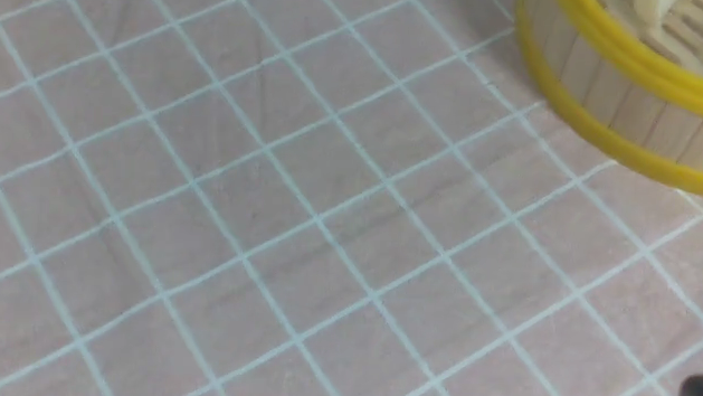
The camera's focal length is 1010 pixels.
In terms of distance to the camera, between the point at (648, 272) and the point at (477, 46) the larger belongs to the point at (477, 46).
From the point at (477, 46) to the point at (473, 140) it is 6.4 cm.
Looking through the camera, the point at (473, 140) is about 50.9 cm away.
